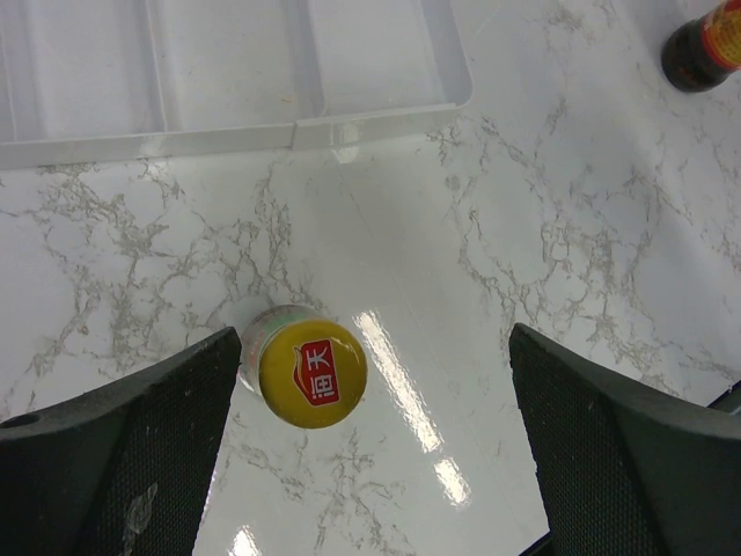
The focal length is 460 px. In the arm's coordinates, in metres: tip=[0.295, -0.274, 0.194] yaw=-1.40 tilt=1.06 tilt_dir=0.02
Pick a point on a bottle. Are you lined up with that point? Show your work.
Bottle: pixel (701, 55)
Spot straight below the gripper: (311, 345)
Gap right in the picture: about 0.334 m
Gap up in the picture: about 0.256 m
Picture right, in the arm's axes = (cos(yaw), sin(yaw)) = (cos(-1.40), sin(-1.40)) = (0.170, -0.985)
Picture up, in the arm's axes = (-sin(yaw), cos(yaw)) = (0.985, 0.170)
Move = gap right * picture right + gap up * picture up = 0.334 * (0.170, -0.985) + 0.256 * (0.985, 0.170) = (0.309, -0.285) m
New position = tip + move = (0.295, -0.274) + (0.309, -0.285) = (0.604, -0.559) m
Distance to move = sqrt(0.309^2 + (-0.285)^2) = 0.420 m
Lined up (within 0.02 m)? 0.420 >= 0.02, so no
